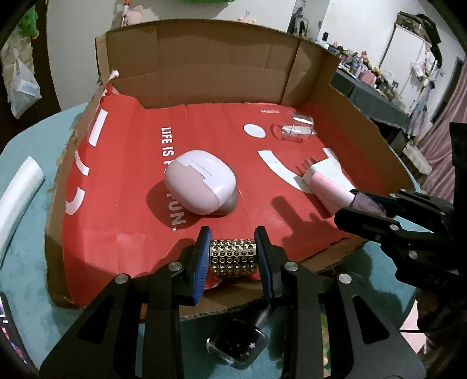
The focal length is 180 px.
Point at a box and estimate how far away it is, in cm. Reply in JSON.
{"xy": [204, 73], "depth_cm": 22.0}
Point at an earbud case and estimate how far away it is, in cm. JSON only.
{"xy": [201, 186], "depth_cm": 11.9}
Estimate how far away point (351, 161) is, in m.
0.23
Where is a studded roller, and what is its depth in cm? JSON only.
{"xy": [232, 256], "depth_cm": 10.3}
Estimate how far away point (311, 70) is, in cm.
25.0
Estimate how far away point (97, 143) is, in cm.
13.9
